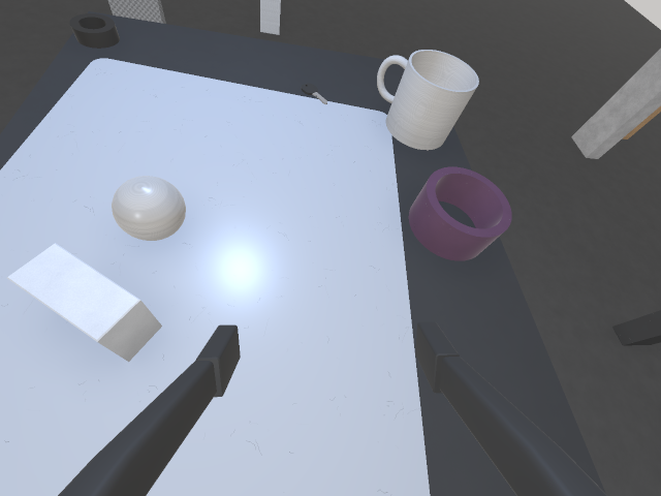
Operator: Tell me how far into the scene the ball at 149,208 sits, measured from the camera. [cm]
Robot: 25.4
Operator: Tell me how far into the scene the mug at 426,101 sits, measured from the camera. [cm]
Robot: 38.4
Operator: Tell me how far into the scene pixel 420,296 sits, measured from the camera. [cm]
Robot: 31.8
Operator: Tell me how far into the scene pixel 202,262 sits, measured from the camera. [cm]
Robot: 29.1
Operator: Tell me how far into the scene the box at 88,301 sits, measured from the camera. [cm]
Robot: 20.2
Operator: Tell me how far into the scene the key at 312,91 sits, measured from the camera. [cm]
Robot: 45.9
